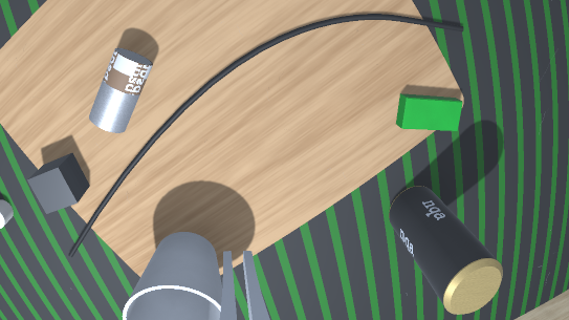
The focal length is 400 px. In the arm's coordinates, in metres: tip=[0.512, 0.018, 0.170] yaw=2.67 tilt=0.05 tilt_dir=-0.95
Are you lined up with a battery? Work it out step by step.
Battery: pixel (119, 90)
Spot straight below the gripper: (233, 125)
Gap right in the image ~ -0.086 m
Gap up in the image ~ 0.037 m
Image right, in the arm's axes = (cos(yaw), sin(yaw)) = (cos(2.67), sin(2.67)) = (-0.891, 0.454)
Image up, in the arm's axes = (-sin(yaw), cos(yaw)) = (-0.454, -0.891)
Move = gap right * image right + gap up * image up = -0.086 * (-0.891, 0.454) + 0.037 * (-0.454, -0.891) = (0.060, -0.072) m
Goal = tip + move = (0.512, 0.018) + (0.060, -0.072) = (0.572, -0.054) m
Length of the move = sqrt(0.060**2 + (-0.072)**2) = 0.094 m
Lined up (within 0.02 m)? 0.094 >= 0.02, so no
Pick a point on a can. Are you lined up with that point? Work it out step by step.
Can: pixel (445, 251)
Spot straight below the gripper: (233, 125)
Gap right in the image ~ 0.161 m
Gap up in the image ~ -0.066 m
Image right, in the arm's axes = (cos(yaw), sin(yaw)) = (cos(2.67), sin(2.67)) = (-0.891, 0.454)
Image up, in the arm's axes = (-sin(yaw), cos(yaw)) = (-0.454, -0.891)
Move = gap right * image right + gap up * image up = 0.161 * (-0.891, 0.454) + (-0.066) * (-0.454, -0.891) = (-0.113, 0.132) m
Goal = tip + move = (0.512, 0.018) + (-0.113, 0.132) = (0.399, 0.150) m
Length of the move = sqrt((-0.113)**2 + 0.132**2) = 0.174 m
Lined up (within 0.02 m)? 0.174 >= 0.02, so no
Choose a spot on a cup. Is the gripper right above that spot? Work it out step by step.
Cup: pixel (174, 310)
Spot straight below the gripper: (233, 125)
Gap right in the image ~ -0.053 m
Gap up in the image ~ -0.167 m
Image right, in the arm's axes = (cos(yaw), sin(yaw)) = (cos(2.67), sin(2.67)) = (-0.891, 0.454)
Image up, in the arm's axes = (-sin(yaw), cos(yaw)) = (-0.454, -0.891)
Move = gap right * image right + gap up * image up = -0.053 * (-0.891, 0.454) + (-0.167) * (-0.454, -0.891) = (0.123, 0.125) m
Goal = tip + move = (0.512, 0.018) + (0.123, 0.125) = (0.635, 0.143) m
Length of the move = sqrt(0.123**2 + 0.125**2) = 0.175 m
Lined up (within 0.02 m)? 0.175 >= 0.02, so no
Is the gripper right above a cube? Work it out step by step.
Cube: pixel (59, 184)
Spot straight below the gripper: (233, 125)
Gap right in the image ~ -0.148 m
Gap up in the image ~ -0.043 m
Image right, in the arm's axes = (cos(yaw), sin(yaw)) = (cos(2.67), sin(2.67)) = (-0.891, 0.454)
Image up, in the arm's axes = (-sin(yaw), cos(yaw)) = (-0.454, -0.891)
Move = gap right * image right + gap up * image up = -0.148 * (-0.891, 0.454) + (-0.043) * (-0.454, -0.891) = (0.151, -0.029) m
Goal = tip + move = (0.512, 0.018) + (0.151, -0.029) = (0.663, -0.011) m
Length of the move = sqrt(0.151**2 + (-0.029)**2) = 0.154 m
Lined up (within 0.02 m)? 0.154 >= 0.02, so no
